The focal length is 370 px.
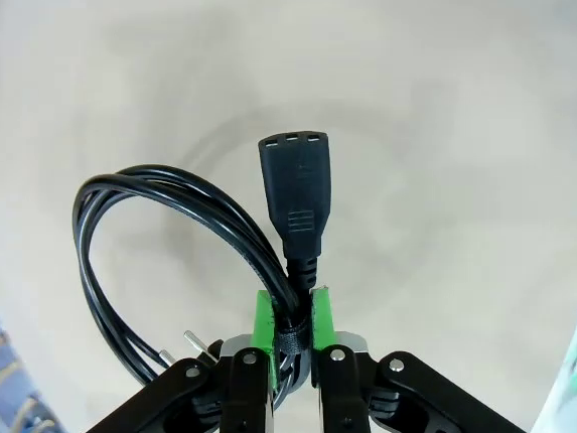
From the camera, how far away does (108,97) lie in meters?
0.214

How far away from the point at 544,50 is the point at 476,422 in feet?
0.692

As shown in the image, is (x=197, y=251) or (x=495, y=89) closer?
(x=495, y=89)

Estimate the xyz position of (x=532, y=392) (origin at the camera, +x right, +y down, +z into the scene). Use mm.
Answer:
(229, 164, 260)

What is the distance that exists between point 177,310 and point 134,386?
12.6 cm

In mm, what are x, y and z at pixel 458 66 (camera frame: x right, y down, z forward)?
(97, -86, 182)

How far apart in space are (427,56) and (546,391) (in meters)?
0.317

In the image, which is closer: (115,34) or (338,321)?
(115,34)

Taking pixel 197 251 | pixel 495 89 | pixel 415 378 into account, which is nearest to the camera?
pixel 415 378

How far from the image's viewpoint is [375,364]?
0.342 feet

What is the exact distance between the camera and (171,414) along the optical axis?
8.7cm

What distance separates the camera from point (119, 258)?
0.851 ft

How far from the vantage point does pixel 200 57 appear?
0.199 m

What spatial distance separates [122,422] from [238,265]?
0.561 ft

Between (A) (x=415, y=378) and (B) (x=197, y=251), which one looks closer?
(A) (x=415, y=378)

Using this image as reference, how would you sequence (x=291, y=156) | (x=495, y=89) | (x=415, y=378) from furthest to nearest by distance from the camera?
(x=495, y=89), (x=291, y=156), (x=415, y=378)

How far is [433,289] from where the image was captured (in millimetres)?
234

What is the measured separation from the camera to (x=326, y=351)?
0.343 ft

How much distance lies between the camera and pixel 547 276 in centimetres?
21.9

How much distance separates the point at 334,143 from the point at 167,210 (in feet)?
0.391

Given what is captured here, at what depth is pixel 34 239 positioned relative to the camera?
0.876 feet

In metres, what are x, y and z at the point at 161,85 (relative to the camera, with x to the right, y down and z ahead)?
(-0.079, -0.082, 0.207)

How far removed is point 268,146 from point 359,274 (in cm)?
14.6
